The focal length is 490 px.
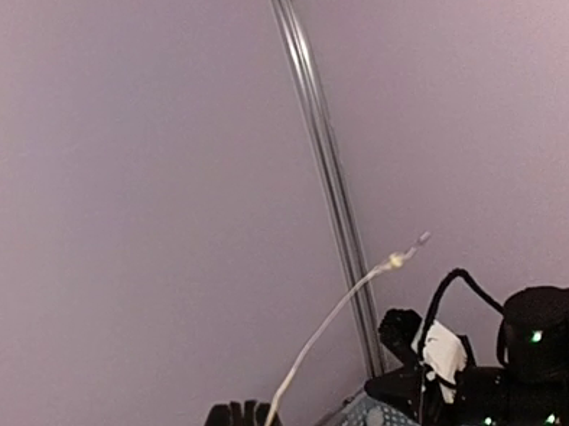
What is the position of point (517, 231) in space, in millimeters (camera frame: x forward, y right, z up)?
(689, 352, -33)

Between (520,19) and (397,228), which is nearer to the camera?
(520,19)

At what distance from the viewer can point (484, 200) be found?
28.05 inches

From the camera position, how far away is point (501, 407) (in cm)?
36.7

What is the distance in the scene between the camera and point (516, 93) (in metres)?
0.621

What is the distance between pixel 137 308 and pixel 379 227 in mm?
447

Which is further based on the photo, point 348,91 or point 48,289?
point 348,91

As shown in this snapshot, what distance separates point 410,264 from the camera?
852 millimetres

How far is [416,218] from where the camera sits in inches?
32.01

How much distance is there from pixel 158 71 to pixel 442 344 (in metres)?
0.521

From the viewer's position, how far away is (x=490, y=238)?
2.386ft

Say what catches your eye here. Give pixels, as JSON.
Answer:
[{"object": "wire", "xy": [302, 357]}]

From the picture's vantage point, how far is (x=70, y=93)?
0.580 meters

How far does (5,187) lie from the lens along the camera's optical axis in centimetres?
52.5

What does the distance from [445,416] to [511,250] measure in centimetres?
39.5

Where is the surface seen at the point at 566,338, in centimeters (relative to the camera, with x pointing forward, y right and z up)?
(32.8, 21.5, -9.8)

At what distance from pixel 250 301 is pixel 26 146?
41.5 cm

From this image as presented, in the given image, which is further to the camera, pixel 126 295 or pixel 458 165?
pixel 458 165
